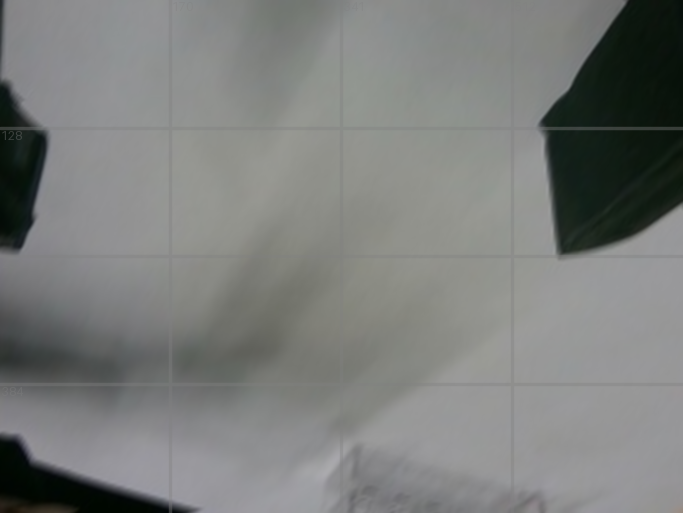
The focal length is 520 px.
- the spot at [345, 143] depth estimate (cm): 19.9
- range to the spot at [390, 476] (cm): 38.0
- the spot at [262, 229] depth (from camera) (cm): 23.6
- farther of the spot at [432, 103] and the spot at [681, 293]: spot at [681, 293]
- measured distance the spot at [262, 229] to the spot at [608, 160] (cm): 17.9
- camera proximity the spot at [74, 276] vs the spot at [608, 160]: spot at [608, 160]
